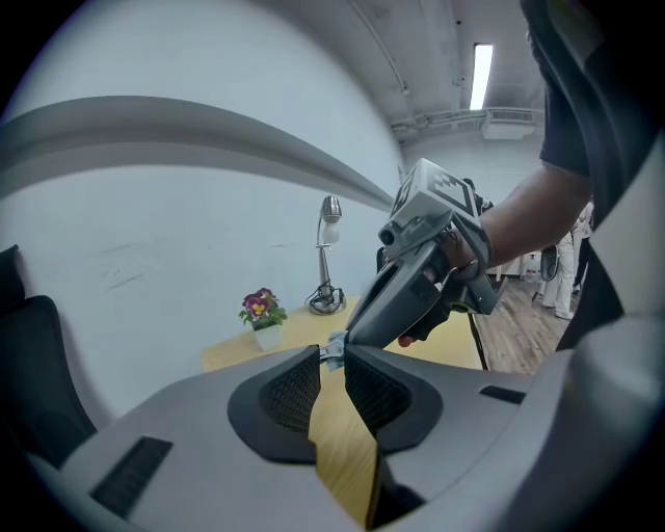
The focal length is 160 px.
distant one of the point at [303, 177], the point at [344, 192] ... the point at [344, 192]
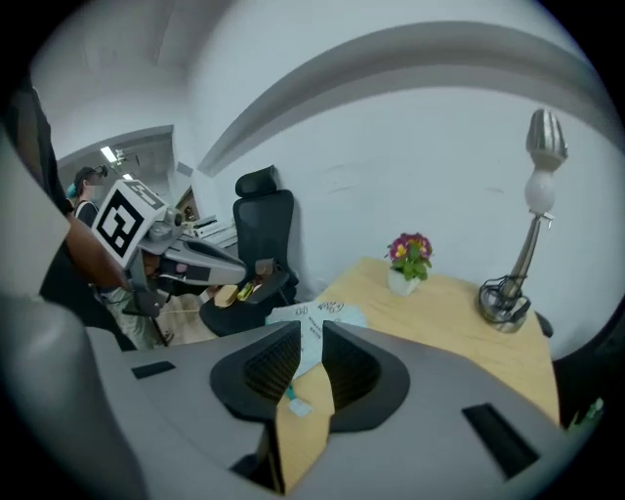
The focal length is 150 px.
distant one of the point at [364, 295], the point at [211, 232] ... the point at [211, 232]
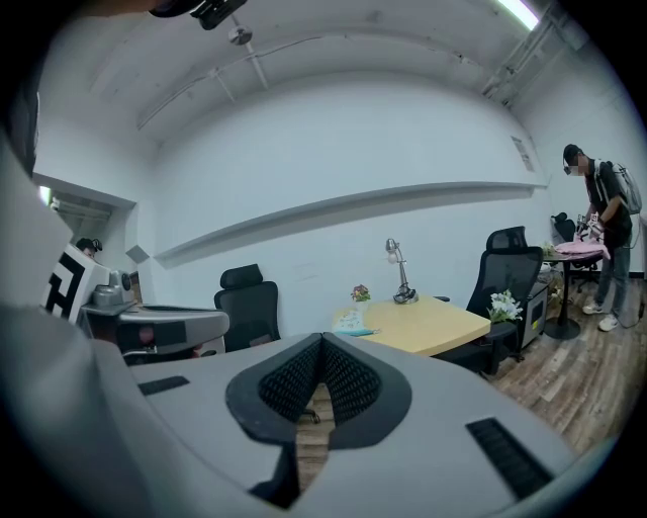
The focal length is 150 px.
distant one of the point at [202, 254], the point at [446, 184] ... the point at [202, 254]
